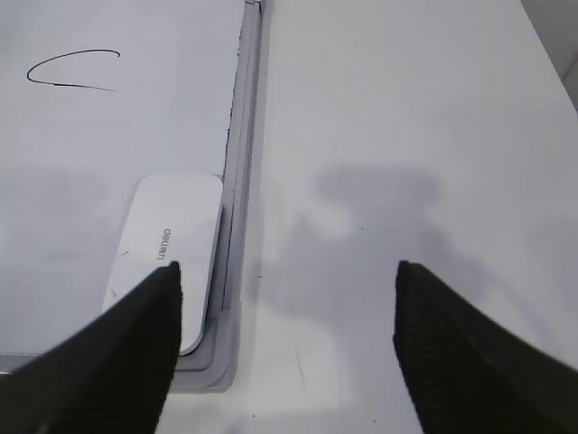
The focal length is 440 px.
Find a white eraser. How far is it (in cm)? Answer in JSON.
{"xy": [173, 217], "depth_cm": 30.6}
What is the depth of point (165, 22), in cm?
47.8
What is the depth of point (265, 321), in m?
0.31
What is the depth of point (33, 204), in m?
0.35
